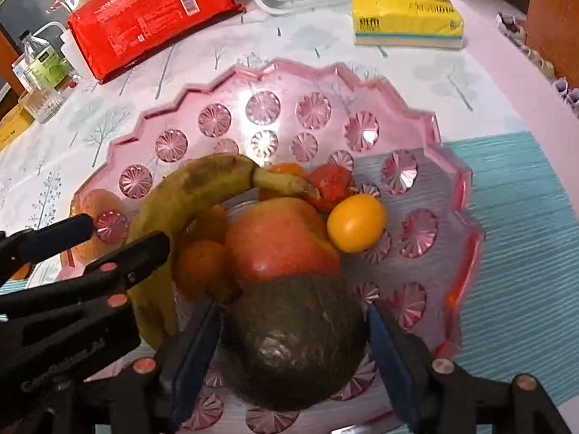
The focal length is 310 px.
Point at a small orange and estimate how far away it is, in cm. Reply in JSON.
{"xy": [356, 223], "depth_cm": 16.7}
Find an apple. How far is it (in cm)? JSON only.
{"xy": [279, 236], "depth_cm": 15.8}
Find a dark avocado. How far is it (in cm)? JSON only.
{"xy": [292, 345], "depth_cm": 9.9}
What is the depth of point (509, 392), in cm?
6.1
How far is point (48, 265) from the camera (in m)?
0.273
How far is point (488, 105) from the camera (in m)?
0.245
